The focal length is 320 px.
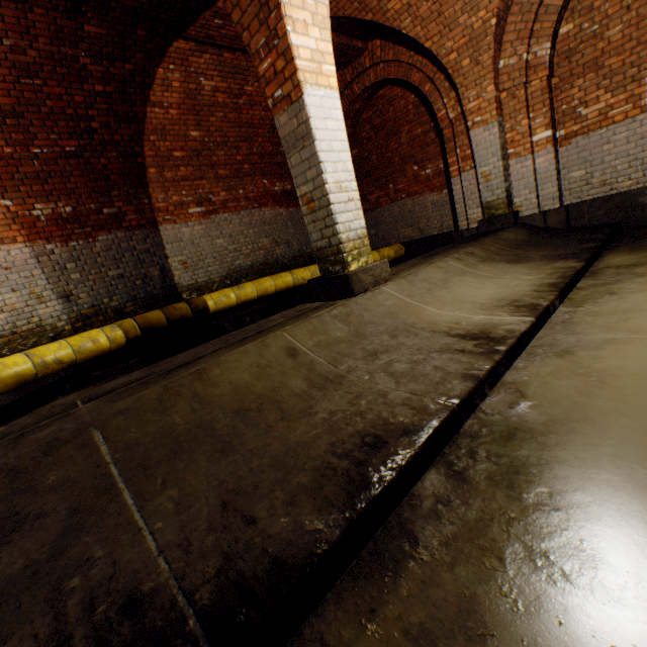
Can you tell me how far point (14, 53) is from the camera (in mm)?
4402

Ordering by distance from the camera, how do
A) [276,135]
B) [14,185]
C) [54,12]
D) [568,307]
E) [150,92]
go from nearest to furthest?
1. [568,307]
2. [54,12]
3. [14,185]
4. [150,92]
5. [276,135]

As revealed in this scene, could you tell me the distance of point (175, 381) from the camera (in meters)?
1.92

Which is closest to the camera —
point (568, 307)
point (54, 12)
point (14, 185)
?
point (568, 307)

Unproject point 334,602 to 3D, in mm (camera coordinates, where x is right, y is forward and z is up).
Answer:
(32, 961, -827)

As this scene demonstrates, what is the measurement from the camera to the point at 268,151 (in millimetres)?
8086

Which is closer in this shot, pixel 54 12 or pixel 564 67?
pixel 54 12

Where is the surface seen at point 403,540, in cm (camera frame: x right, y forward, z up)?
(27, 109, -73)

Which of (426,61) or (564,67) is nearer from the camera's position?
(564,67)

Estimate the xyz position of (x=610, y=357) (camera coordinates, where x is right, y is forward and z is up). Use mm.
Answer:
(1607, 1814, -190)

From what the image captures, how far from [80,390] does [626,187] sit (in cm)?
894

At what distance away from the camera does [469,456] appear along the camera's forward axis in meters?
1.38

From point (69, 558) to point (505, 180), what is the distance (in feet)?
23.8

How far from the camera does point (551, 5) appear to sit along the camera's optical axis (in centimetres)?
492

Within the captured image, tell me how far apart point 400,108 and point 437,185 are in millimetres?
2003

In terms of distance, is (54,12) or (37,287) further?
(37,287)

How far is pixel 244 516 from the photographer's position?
119cm

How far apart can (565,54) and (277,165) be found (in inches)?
237

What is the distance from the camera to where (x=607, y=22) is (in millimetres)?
4805

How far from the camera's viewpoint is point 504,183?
5.89 m

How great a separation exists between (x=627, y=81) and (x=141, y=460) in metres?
7.67

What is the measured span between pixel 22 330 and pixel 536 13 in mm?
9570

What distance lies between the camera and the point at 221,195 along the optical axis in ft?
24.6
